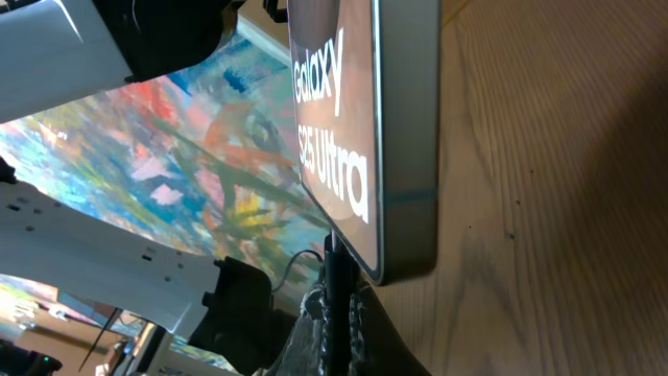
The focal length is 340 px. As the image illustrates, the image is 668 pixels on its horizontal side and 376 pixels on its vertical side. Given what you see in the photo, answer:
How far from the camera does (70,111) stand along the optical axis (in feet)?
3.308

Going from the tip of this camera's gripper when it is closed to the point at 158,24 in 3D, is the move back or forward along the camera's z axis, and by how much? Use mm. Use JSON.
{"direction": "forward", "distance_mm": 91}

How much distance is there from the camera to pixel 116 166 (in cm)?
116.1

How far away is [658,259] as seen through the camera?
0.193 m

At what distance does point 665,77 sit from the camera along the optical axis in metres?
0.241

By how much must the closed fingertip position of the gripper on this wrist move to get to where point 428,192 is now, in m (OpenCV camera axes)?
(0.014, -0.034, -0.046)

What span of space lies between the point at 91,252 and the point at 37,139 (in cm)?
119.7

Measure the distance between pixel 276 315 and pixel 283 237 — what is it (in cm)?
96.6

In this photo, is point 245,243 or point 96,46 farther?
point 245,243

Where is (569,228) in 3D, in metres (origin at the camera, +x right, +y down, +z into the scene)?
(0.174, 0.031, 0.244)

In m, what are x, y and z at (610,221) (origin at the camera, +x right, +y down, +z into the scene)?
(0.186, 0.024, 0.223)

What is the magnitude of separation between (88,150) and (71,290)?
1.066 metres

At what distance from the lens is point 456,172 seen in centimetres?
38.1

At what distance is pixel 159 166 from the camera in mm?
1120

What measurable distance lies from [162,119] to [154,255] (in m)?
0.768

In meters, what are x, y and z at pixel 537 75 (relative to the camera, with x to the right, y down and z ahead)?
(0.217, -0.116, 0.353)

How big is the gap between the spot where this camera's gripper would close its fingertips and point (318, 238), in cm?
118.9

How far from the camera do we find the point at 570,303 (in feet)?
0.719

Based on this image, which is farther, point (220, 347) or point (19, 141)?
point (19, 141)

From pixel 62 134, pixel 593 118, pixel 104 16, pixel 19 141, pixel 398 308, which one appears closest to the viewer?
pixel 104 16

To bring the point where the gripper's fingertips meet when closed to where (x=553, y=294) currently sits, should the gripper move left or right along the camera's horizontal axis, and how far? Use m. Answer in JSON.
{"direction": "right", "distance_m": 0.154}

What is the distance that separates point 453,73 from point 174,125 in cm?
78.8

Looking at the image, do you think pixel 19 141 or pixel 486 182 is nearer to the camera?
pixel 486 182

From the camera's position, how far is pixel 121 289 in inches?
11.22

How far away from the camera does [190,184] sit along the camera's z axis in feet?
3.816

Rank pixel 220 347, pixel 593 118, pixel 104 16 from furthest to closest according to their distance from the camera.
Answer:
pixel 220 347, pixel 593 118, pixel 104 16

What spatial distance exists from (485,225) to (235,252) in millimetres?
1296
